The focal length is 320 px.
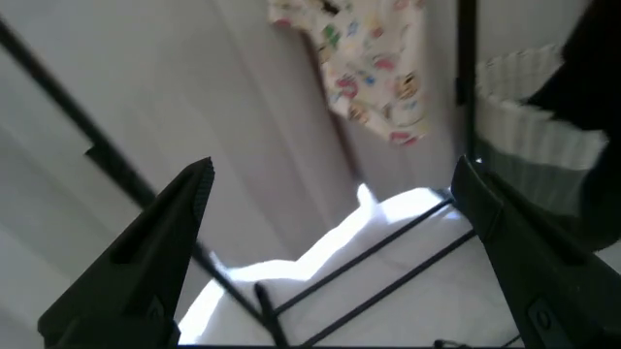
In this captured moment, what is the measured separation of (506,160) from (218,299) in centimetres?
94.1

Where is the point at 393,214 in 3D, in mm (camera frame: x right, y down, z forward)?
(294, 129, 1078)

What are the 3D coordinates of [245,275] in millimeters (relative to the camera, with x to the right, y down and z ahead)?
(-207, 335, 1068)

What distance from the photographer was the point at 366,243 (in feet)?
3.382

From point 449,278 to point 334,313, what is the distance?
34.2 cm

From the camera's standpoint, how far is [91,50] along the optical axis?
589 millimetres

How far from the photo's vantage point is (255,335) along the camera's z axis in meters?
0.916

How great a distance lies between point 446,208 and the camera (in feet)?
3.419

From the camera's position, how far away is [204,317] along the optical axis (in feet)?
3.285

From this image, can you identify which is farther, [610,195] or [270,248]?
[270,248]

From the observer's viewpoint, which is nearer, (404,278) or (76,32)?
(76,32)

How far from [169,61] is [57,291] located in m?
0.669

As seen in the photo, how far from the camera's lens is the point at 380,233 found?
104.2 cm

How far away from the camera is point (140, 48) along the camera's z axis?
0.623m

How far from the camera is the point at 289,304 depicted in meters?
0.955

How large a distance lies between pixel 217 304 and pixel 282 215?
36.0 cm

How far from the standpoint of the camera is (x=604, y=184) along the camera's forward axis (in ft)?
2.142

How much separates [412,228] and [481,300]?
0.919 ft

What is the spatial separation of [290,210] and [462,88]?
594mm

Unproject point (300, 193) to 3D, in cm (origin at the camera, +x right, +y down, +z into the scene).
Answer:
(-2.2, 5.2, 101.0)

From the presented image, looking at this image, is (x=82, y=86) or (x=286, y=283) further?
(x=286, y=283)
